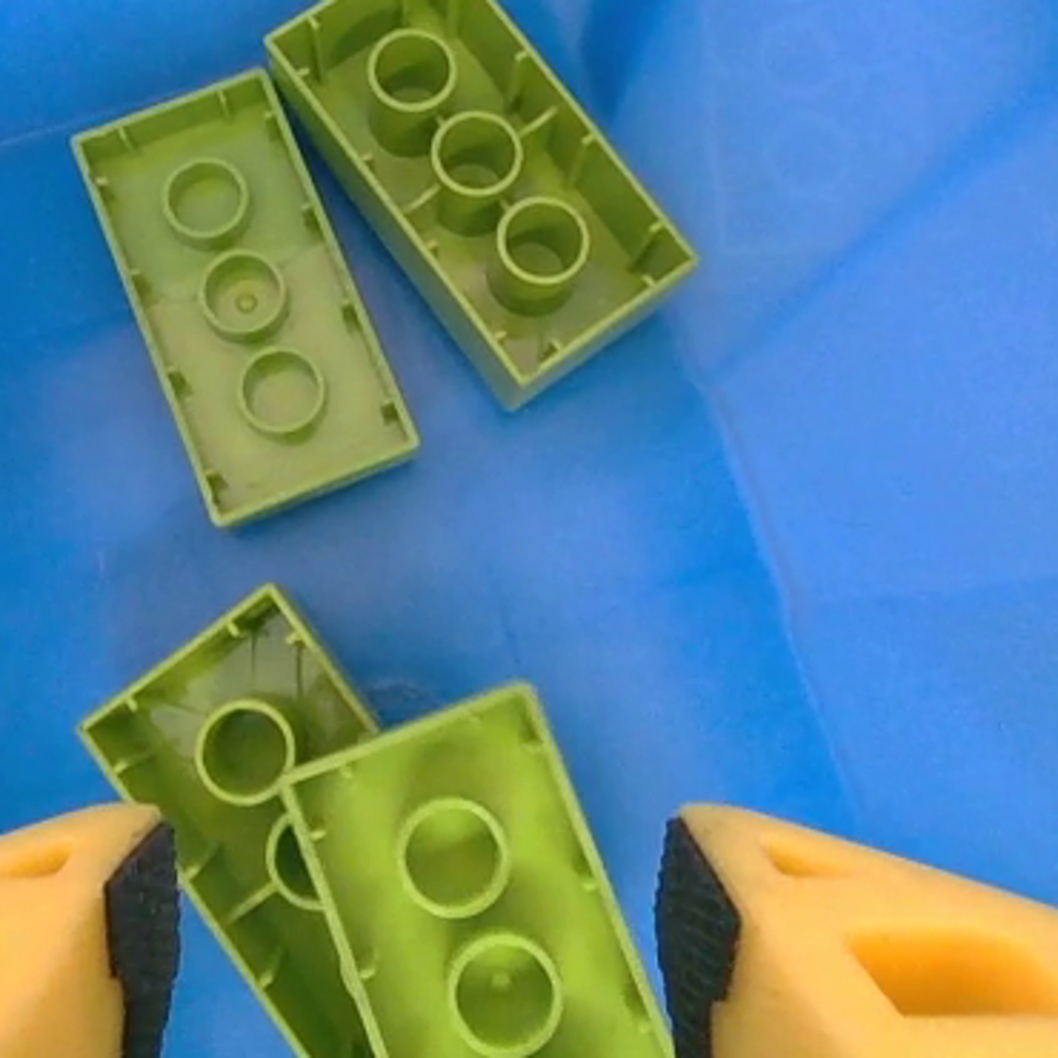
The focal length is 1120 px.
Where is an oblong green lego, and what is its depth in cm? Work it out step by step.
Location: (496, 976)
Endpoints: (354, 998), (614, 900)
Size in the image = √((614 − 354)² + (998 − 900)²) = 278 px
Actual size ≈ 3.1 cm
Distance from the camera = focal length × actual size ÷ size in the image = 1120 × 3.1 ÷ 278 = 12.5 cm
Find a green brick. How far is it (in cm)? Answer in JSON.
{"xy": [527, 233], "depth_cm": 16.3}
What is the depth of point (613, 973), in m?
0.127
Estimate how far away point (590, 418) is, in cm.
17.4
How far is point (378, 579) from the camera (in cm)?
17.0
